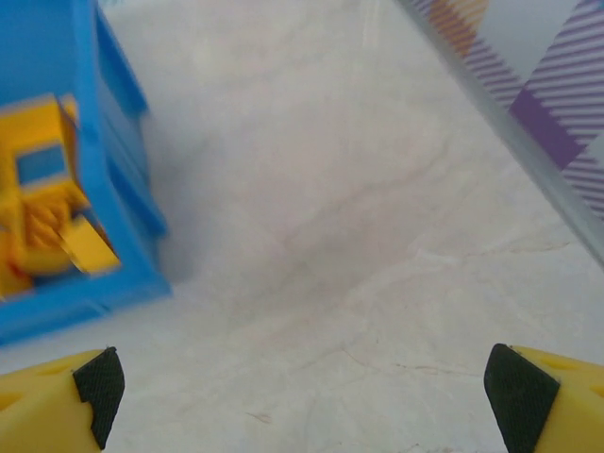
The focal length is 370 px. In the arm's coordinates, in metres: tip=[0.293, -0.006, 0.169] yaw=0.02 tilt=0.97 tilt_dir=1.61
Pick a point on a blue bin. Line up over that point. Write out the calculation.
Blue bin: at (59, 49)
Spot straight below the gripper: (310, 408)
Gap right in the image ≈ -0.201 m
Gap up in the image ≈ 0.262 m
Image right, in the arm's axes = (cos(yaw), sin(yaw)) = (cos(0.02), sin(0.02)) = (1.000, 0.020)
Image up, in the arm's axes = (-sin(yaw), cos(yaw)) = (-0.020, 1.000)
Move = gap right × image right + gap up × image up = -0.201 × (1.000, 0.020) + 0.262 × (-0.020, 1.000) = (-0.206, 0.258) m
Target = tip + move = (0.293, -0.006) + (-0.206, 0.258) = (0.087, 0.252) m
Length of the move = √((-0.206)² + 0.258²) = 0.330 m
Lined up already (within 0.02 m)? 0.330 ≥ 0.02, so no
